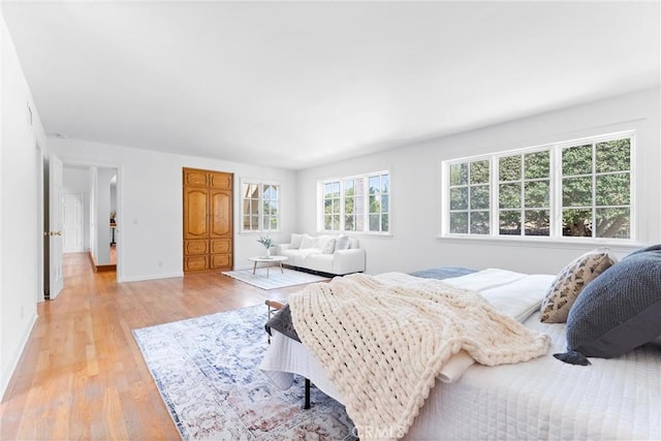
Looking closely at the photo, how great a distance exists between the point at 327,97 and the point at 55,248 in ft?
14.5

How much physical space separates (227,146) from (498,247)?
15.5ft

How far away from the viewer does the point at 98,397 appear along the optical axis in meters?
1.91

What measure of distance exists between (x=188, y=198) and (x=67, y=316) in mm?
3354

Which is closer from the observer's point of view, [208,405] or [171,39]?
[208,405]

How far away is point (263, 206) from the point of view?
7.63 metres

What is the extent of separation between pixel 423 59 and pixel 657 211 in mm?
2872

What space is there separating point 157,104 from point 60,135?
2584 mm

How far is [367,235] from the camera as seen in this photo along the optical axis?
20.4 ft

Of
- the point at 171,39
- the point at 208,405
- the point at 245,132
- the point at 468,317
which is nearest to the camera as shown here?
the point at 468,317

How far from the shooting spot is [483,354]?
1.03 m

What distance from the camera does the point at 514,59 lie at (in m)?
2.54

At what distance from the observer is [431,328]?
44.8 inches

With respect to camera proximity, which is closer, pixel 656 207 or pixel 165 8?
pixel 165 8

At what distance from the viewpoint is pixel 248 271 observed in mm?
6691

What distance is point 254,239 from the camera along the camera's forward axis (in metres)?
7.41

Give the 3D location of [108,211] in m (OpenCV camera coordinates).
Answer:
(-5.34, -0.22, 7.32)

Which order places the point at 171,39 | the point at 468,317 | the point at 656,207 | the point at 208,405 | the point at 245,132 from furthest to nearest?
the point at 245,132
the point at 656,207
the point at 171,39
the point at 208,405
the point at 468,317

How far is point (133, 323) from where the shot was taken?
129 inches

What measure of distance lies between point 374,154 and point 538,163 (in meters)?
2.85

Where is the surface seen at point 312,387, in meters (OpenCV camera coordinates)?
(-0.12, 1.12, 2.04)

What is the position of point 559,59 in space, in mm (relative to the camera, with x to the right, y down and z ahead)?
(1916, -1349, 2545)

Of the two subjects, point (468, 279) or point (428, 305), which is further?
point (468, 279)
